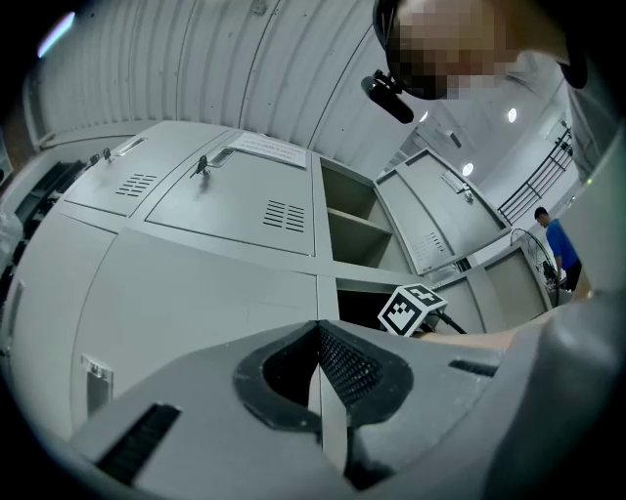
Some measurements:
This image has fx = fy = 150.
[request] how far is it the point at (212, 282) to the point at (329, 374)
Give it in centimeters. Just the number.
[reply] 14.5
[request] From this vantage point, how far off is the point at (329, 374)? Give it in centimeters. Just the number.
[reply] 8.9
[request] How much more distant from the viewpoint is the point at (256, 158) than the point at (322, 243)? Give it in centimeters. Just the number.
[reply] 7.7
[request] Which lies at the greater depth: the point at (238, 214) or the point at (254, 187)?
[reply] point at (254, 187)
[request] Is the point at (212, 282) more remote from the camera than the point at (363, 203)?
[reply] No.
